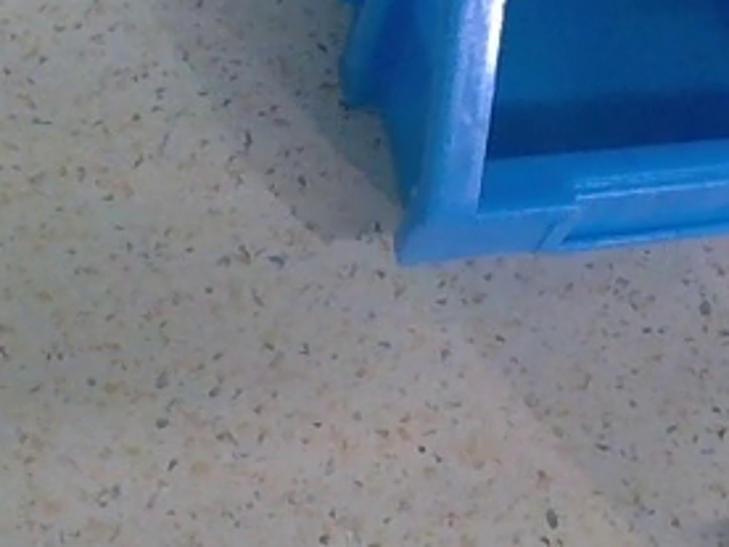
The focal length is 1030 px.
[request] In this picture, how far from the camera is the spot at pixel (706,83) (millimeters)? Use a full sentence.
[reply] Relative to the camera, the spot at pixel (706,83) sits at a depth of 339 millimeters.
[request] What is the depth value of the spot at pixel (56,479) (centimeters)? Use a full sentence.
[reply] From the viewpoint of this photo, the spot at pixel (56,479) is 26.1 centimeters away.
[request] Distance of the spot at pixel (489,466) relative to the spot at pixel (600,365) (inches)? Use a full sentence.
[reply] The vector from the spot at pixel (600,365) to the spot at pixel (489,466) has a length of 1.9 inches.
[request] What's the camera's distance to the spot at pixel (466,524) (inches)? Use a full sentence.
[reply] From the viewpoint of this photo, the spot at pixel (466,524) is 10.9 inches away.
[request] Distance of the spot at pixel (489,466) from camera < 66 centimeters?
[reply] Yes.
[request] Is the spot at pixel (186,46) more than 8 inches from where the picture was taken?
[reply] Yes.
